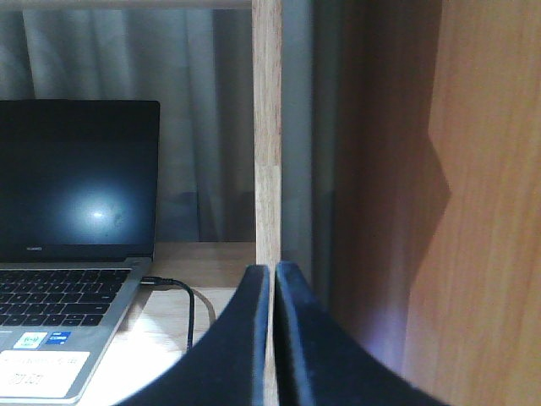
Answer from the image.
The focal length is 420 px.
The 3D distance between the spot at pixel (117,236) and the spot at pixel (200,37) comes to 31.9cm.
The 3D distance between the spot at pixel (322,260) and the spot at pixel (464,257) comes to 46.4cm.
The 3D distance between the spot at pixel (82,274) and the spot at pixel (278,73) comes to 37.1cm.
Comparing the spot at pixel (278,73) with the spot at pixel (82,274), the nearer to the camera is the spot at pixel (278,73).
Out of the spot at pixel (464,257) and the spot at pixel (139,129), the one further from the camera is the spot at pixel (139,129).
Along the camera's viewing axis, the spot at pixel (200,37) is 63.4cm out.
